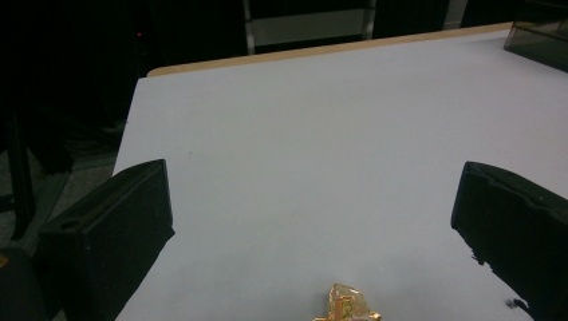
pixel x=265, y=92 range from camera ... 36.2cm
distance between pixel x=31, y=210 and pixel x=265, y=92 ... 134.1cm
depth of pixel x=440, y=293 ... 15.7cm
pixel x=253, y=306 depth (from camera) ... 15.7cm
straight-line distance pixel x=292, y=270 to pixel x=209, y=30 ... 163.3cm
